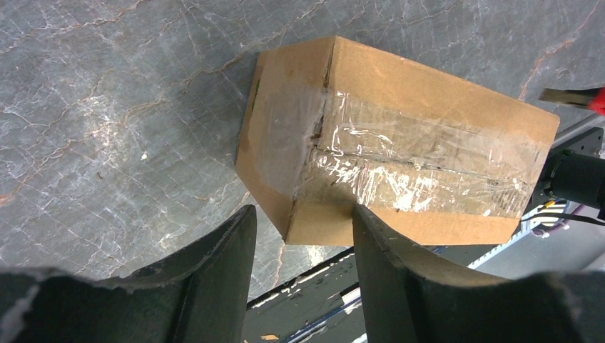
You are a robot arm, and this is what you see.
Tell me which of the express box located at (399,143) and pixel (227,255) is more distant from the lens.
express box located at (399,143)
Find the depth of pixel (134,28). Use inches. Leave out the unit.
7.6
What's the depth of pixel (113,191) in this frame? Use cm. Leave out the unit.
21.4
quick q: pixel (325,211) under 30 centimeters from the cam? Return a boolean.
true
